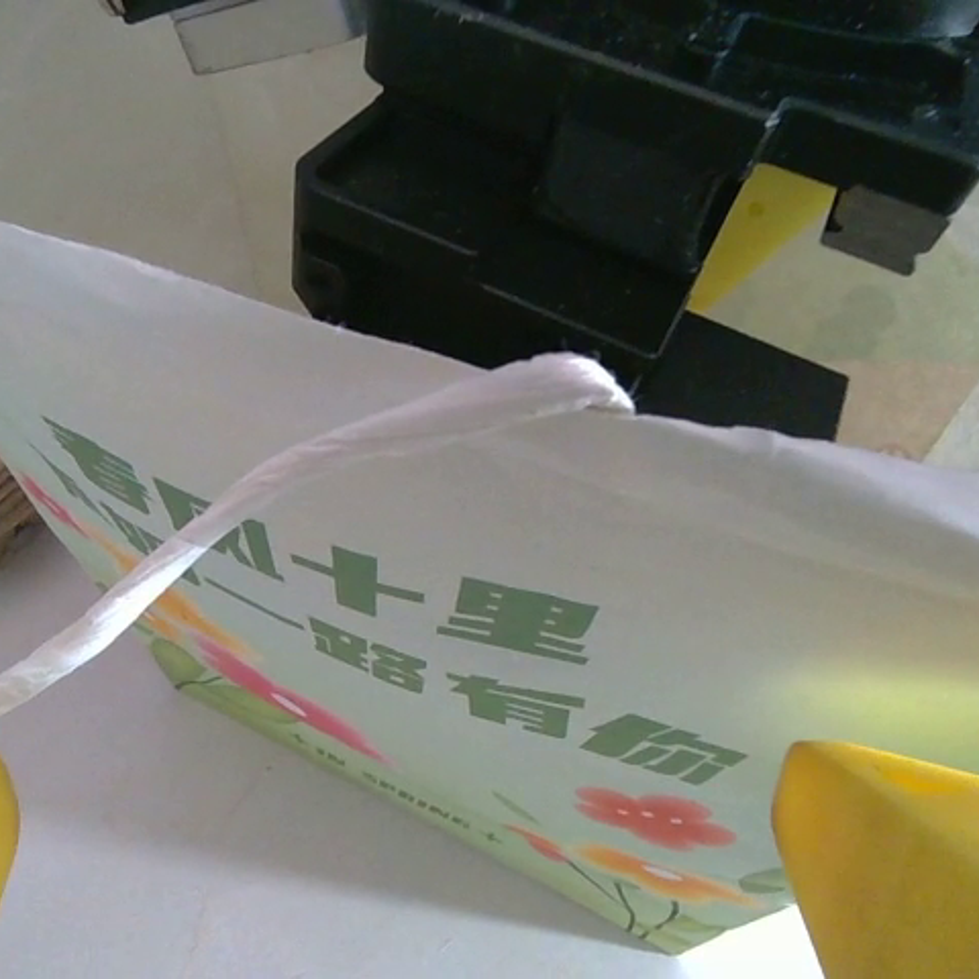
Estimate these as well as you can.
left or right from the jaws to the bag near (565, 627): Right
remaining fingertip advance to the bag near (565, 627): 3 cm
